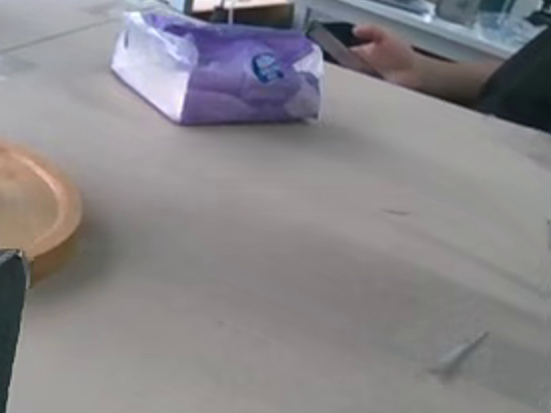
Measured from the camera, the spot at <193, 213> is 393 millimetres away.
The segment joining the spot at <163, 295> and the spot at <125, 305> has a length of 19 millimetres.
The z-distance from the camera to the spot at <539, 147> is 697 millimetres.
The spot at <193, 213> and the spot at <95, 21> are 357 millimetres apart.
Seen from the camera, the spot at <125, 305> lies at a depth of 302 millimetres.
